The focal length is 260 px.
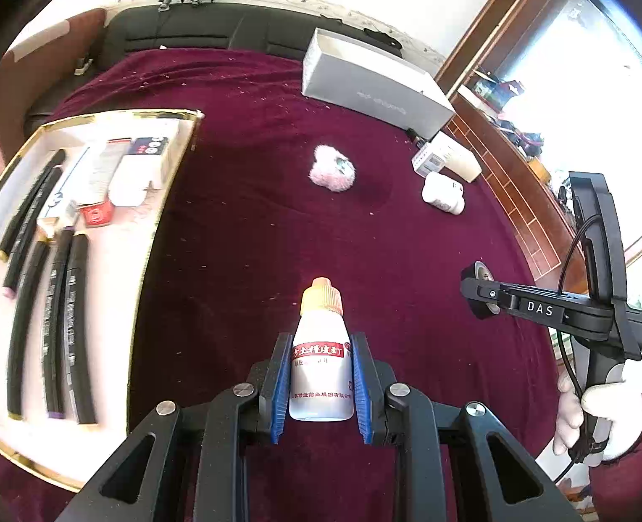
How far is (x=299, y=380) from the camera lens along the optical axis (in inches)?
3.76

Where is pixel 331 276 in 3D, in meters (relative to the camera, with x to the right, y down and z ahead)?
(0.008, 0.013, 0.212)

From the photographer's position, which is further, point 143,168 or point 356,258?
point 356,258

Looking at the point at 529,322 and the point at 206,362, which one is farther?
the point at 529,322

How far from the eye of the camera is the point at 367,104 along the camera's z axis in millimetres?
404

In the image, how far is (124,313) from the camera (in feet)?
0.435

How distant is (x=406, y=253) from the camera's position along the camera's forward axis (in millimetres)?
263

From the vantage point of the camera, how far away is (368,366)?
0.294 feet

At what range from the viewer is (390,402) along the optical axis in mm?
71

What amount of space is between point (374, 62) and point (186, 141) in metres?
0.497

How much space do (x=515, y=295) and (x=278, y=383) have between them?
0.152 metres

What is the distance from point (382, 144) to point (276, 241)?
0.279m

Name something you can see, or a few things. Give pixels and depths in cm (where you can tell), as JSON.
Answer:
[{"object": "white tray", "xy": [6, 193]}, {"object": "white bottle", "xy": [322, 370], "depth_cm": 9.6}]

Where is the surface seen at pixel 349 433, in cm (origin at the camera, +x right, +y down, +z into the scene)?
(2.0, 11.7, 14.7)

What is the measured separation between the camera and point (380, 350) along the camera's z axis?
191 mm

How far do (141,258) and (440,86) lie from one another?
1.762 m

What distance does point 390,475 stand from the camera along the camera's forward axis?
13.6 cm

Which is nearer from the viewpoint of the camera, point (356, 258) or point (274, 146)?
point (356, 258)
